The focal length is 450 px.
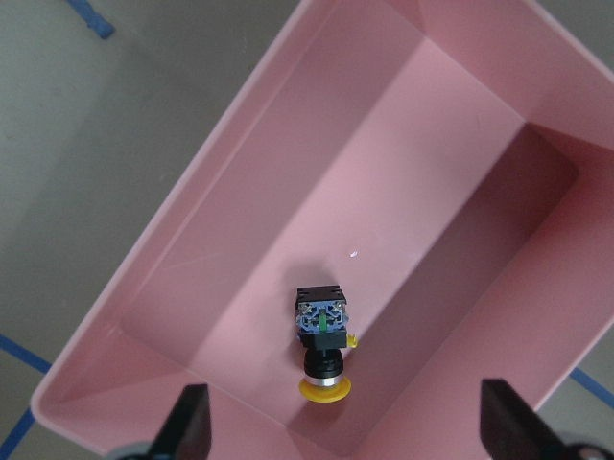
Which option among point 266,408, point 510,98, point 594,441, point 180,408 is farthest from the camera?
point 594,441

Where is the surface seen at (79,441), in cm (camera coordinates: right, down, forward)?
(-12.1, 11.1, 23.4)

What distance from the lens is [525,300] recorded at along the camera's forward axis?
308 mm

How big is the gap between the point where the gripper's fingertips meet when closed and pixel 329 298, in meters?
0.149

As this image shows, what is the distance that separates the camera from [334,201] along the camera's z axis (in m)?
0.321

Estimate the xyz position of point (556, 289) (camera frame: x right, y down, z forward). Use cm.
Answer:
(16.2, 3.8, 29.0)

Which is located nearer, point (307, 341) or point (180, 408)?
point (180, 408)

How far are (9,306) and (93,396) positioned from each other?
11.5cm

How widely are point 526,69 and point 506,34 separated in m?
0.029

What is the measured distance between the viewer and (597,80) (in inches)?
8.97

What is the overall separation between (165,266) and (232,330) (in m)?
0.069

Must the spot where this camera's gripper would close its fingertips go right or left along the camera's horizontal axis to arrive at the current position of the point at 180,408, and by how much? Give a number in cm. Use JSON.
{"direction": "left", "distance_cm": 4.9}

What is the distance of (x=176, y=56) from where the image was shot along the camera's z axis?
29.4cm

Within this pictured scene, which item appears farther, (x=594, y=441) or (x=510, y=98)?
(x=594, y=441)

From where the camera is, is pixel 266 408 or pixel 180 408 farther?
pixel 266 408

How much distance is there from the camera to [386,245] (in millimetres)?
332

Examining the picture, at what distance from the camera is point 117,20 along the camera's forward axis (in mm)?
288

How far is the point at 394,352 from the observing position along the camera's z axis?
352mm

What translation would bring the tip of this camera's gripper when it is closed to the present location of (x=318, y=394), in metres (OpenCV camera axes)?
(-0.005, 0.060, 0.161)

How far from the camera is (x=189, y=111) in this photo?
0.991 ft

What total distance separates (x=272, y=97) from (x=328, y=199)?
0.081 m

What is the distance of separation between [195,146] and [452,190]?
7.35 inches

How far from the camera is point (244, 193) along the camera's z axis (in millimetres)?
314

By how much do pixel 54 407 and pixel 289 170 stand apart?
200mm

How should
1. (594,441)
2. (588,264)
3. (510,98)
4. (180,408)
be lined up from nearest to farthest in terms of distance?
(180,408) < (588,264) < (510,98) < (594,441)

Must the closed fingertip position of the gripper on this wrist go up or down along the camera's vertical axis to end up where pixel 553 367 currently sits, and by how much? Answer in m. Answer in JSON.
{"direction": "down", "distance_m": 0.022}

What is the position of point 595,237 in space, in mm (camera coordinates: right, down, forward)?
(186, 4, 288)
